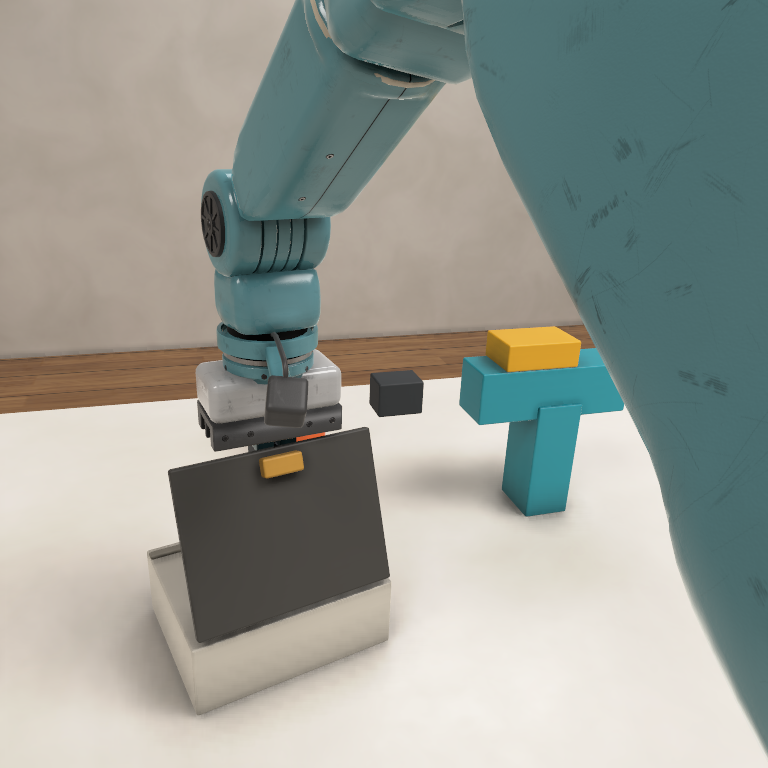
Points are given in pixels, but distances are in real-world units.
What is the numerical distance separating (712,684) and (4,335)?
352.8 centimetres

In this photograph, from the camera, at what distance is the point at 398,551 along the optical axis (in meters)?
0.683

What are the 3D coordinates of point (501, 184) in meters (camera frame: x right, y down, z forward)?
(0.649, -1.101, 3.807)

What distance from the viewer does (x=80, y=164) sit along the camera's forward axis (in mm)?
3164

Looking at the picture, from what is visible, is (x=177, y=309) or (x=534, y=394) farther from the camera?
(x=177, y=309)

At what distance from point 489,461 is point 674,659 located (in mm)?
344

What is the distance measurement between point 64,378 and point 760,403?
135.51 inches

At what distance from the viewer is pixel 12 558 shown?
2.128ft

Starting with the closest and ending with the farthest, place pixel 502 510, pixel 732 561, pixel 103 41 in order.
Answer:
pixel 732 561
pixel 502 510
pixel 103 41

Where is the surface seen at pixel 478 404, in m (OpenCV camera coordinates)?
(0.094, 0.020, 0.686)

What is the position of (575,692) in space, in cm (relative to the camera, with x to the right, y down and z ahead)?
(14.6, 23.5, 52.6)

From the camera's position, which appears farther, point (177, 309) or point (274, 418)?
point (177, 309)

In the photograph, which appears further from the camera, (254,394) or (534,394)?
(534,394)

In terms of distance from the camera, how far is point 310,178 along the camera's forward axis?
35.3cm

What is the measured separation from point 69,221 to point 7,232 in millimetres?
273

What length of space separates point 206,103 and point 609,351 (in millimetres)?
3477

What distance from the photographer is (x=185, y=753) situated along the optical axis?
0.464 meters

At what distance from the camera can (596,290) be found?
123 millimetres

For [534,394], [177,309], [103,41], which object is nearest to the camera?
[534,394]

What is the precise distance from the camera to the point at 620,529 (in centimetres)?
73.4

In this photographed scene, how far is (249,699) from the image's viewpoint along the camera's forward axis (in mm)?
507

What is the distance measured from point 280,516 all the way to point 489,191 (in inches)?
140.38

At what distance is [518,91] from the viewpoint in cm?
14.6
